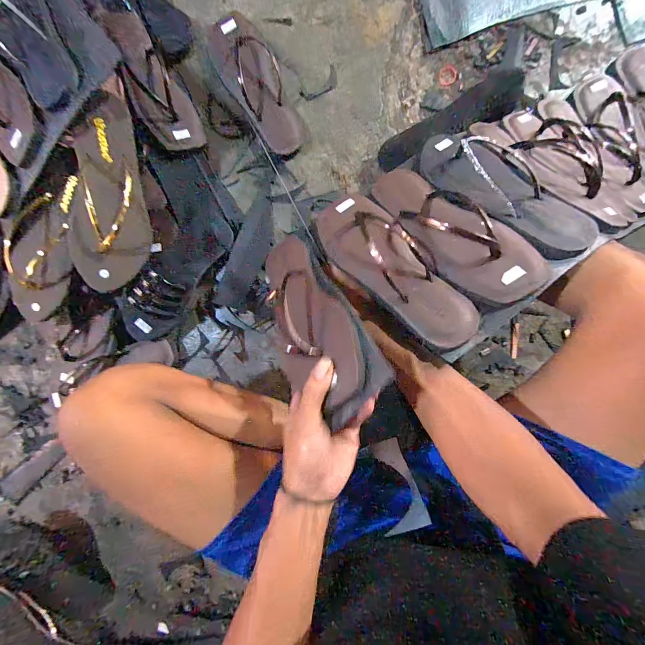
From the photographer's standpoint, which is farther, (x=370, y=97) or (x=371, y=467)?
(x=370, y=97)

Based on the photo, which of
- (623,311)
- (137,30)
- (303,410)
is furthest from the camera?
(137,30)

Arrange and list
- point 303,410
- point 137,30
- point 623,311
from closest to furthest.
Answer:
point 303,410
point 623,311
point 137,30

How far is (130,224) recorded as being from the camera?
452 mm

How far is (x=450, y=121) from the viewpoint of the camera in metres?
0.493

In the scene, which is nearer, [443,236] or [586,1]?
[443,236]

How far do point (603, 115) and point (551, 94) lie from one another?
0.285 feet

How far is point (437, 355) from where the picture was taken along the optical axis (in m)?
0.331

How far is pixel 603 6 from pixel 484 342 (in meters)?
0.574

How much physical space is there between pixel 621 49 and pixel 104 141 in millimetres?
804

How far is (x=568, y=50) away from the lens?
52.5cm

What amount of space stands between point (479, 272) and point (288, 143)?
38.9 cm

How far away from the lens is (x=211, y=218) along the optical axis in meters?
0.531

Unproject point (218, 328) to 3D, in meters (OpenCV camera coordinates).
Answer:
(-0.182, 0.010, 0.553)

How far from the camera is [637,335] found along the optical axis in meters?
0.323

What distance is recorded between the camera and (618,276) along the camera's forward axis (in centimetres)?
32.7

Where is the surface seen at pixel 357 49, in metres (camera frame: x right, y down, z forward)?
(0.059, -0.460, 0.535)

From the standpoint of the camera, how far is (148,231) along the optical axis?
0.477 m

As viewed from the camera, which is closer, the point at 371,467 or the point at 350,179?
the point at 371,467

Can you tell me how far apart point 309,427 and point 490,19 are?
0.707 metres

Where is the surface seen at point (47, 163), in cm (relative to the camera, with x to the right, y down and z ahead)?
(-37.3, -21.6, 43.0)

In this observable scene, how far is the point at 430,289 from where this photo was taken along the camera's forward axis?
34.7 centimetres

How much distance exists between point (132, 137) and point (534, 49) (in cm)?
66.5
